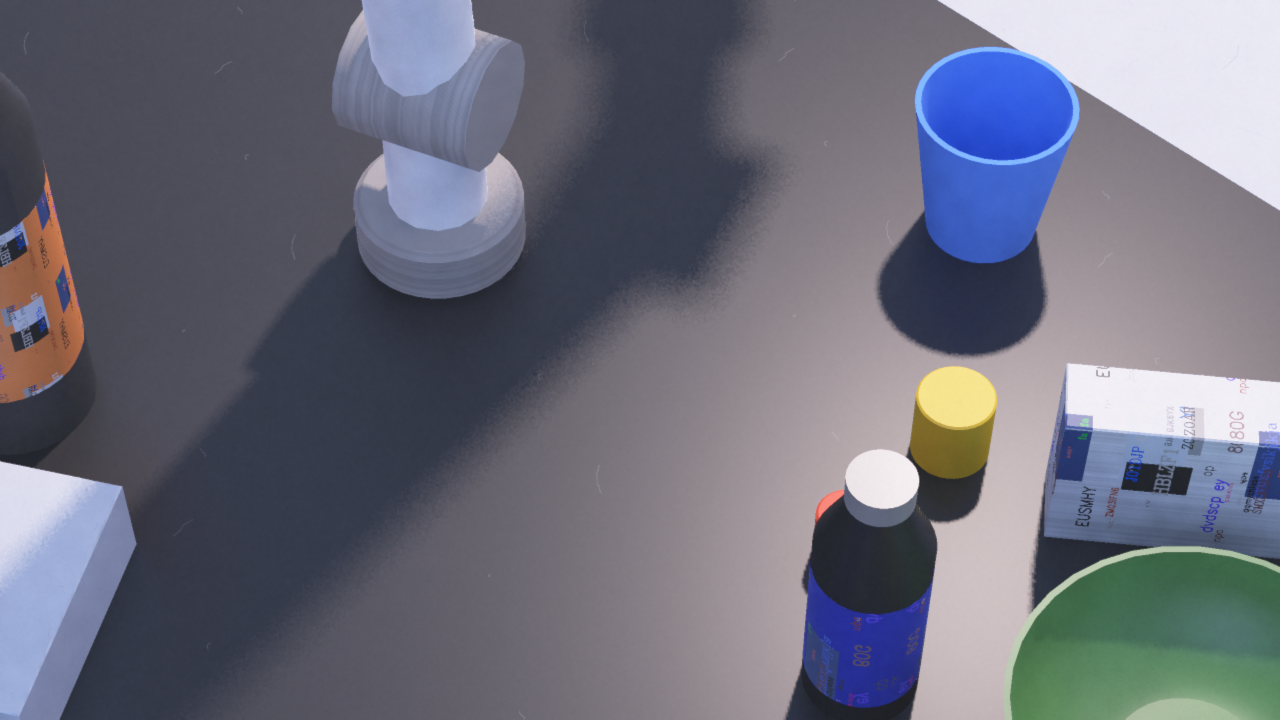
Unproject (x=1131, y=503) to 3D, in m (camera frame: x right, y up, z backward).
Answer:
(0.225, -0.066, -1.270)

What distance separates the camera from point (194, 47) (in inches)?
59.12

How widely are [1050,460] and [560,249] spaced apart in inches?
10.96

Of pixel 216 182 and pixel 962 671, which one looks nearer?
pixel 962 671

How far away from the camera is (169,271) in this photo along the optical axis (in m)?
1.401

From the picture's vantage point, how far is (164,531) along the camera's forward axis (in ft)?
4.265

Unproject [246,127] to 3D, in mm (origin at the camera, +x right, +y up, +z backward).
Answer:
(-208, 123, -1464)

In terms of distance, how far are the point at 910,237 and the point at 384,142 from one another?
275 millimetres

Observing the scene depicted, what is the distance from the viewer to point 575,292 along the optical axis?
54.82 inches

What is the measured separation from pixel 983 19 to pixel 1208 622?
1.224m

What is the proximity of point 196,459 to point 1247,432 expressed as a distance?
492 millimetres

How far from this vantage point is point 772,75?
58.60 inches

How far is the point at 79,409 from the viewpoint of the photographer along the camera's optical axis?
1333 mm

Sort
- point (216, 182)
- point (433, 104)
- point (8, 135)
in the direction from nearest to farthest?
point (8, 135), point (433, 104), point (216, 182)

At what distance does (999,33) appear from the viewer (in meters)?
2.387

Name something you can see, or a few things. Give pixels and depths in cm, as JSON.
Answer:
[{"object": "cylinder", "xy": [953, 422], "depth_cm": 129.0}]

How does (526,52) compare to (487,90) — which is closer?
(487,90)

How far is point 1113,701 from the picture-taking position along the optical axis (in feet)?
4.054
